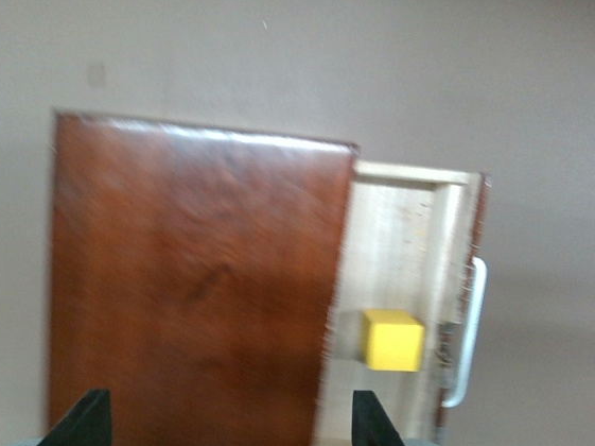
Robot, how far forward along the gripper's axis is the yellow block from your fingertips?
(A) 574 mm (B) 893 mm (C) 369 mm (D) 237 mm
D
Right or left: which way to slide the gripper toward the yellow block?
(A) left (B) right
B
